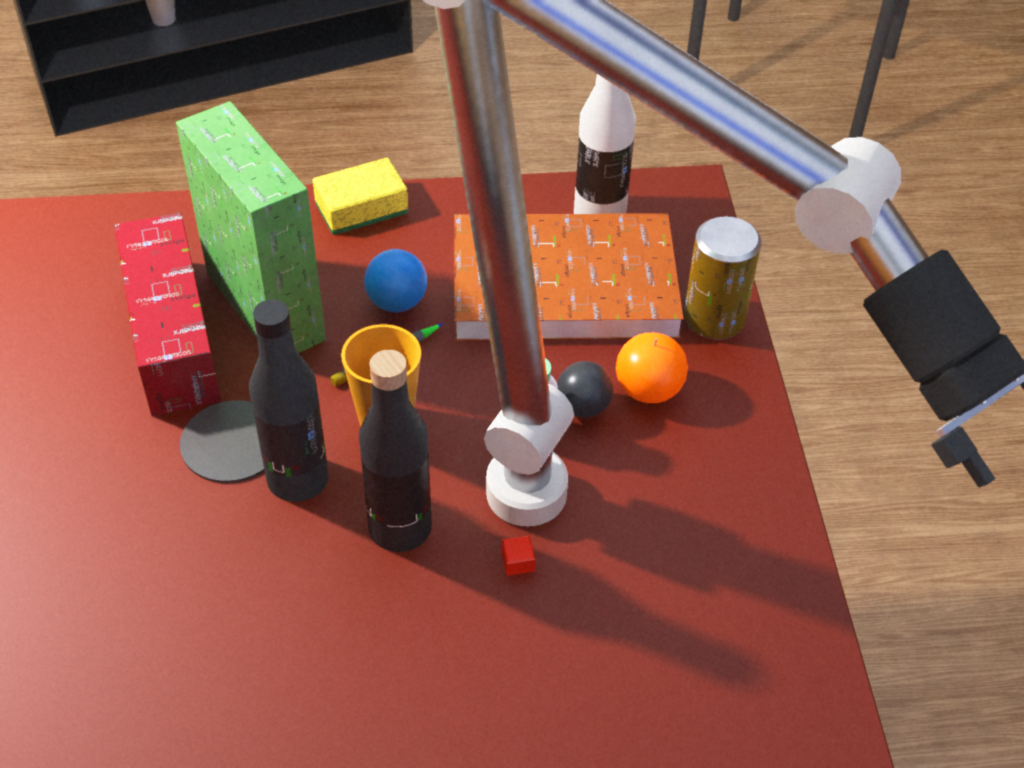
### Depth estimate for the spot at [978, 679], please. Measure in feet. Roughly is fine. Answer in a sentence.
The spot at [978, 679] appears at a camera distance of 7 ft.

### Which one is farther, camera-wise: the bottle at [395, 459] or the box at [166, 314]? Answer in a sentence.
Between the bottle at [395, 459] and the box at [166, 314], the object deeper in the scene is the box.

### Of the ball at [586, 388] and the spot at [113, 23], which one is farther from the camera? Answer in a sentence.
From the camera's viewpoint, the farther of the spot at [113, 23] and the ball at [586, 388] is the spot at [113, 23].

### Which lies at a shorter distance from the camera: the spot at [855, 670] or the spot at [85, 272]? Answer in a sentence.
Comparing the spot at [855, 670] with the spot at [85, 272], the nearer to the camera is the spot at [855, 670].

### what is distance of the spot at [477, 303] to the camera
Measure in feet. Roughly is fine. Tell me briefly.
The spot at [477, 303] sits 5 ft from the camera.

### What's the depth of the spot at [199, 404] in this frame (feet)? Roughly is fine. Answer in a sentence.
The spot at [199, 404] appears at a camera distance of 5 ft.

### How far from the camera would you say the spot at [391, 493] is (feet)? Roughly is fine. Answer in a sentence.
The range from the camera to the spot at [391, 493] is 4 ft.

